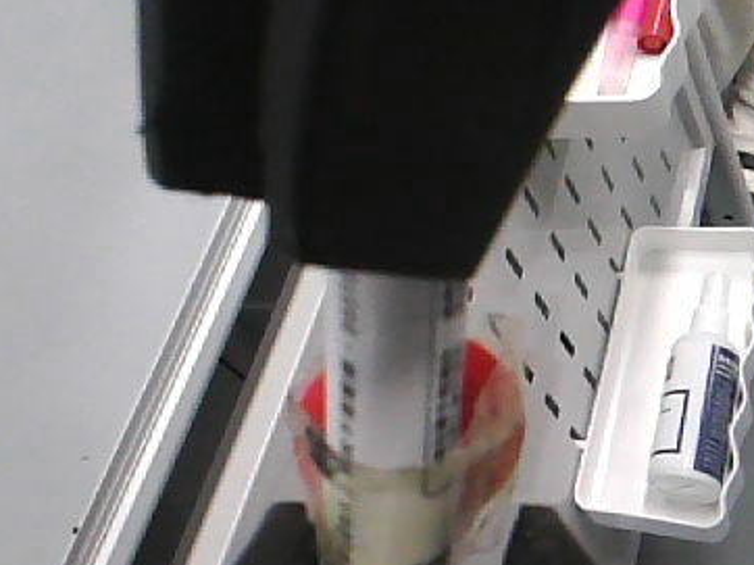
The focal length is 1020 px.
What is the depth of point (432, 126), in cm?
7.9
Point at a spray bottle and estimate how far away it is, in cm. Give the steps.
Pixel: (694, 403)
Opposite edges: (666, 384), (738, 393)
Span in the image = sqrt((738 - 666)**2 + (393 - 384)**2) = 73 px
Real span ~ 4.0 cm
Depth = focal length * real span / span in the image = 1020 * 4.0 / 73 = 55.9 cm
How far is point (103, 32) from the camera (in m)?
0.285
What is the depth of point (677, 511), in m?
0.576
